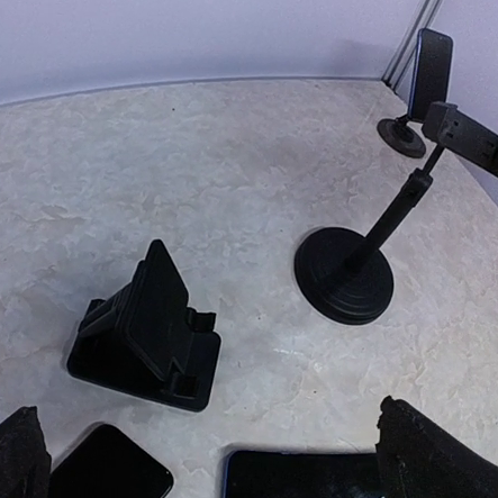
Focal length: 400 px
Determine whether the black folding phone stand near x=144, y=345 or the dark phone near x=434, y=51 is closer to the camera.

It's the black folding phone stand.

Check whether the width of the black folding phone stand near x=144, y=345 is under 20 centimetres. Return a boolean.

true

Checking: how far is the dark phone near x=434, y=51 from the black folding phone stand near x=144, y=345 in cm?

Looks like 57.3 centimetres.

